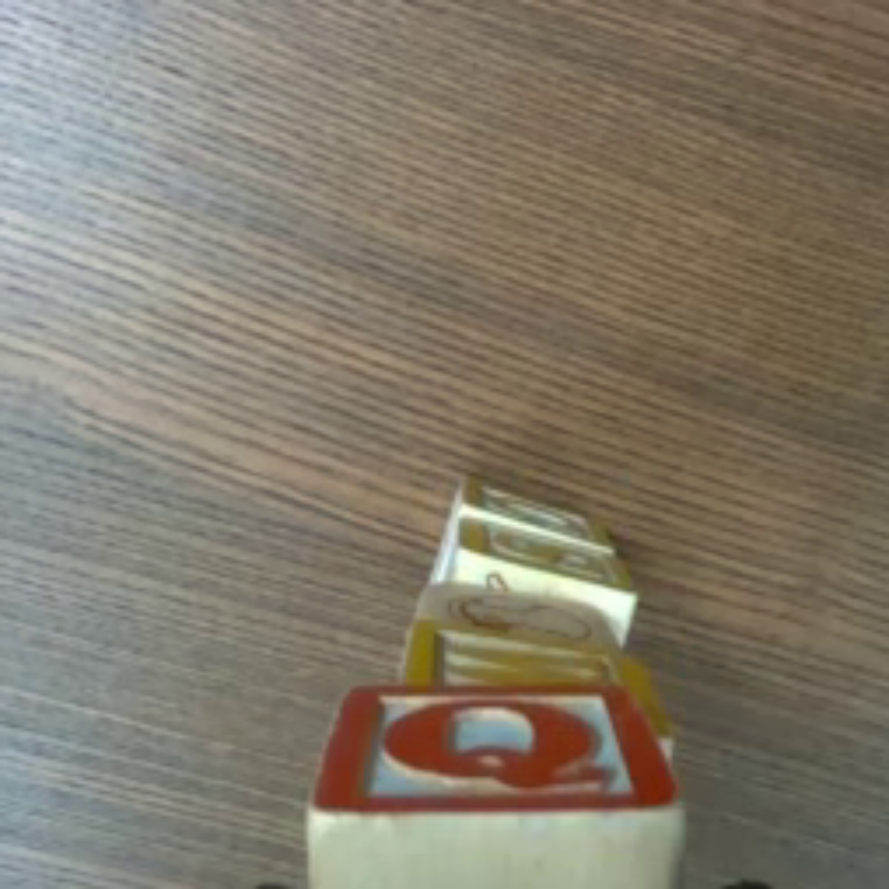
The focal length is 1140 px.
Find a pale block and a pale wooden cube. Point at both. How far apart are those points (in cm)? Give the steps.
Pale block: at (505, 558), depth ≈ 18.1 cm
Pale wooden cube: at (498, 799), depth ≈ 9.1 cm
Difference in the image plane ≈ 1.8 cm
Depth difference = 18.1 - 9.1 = 9.0 cm
Straight-line distance = √(difference in the image plane² + depth difference²) = √(1.8² + 9.0²) = 9.2 cm
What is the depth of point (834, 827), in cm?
25.5
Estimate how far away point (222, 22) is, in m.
0.214
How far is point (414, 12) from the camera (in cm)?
21.5
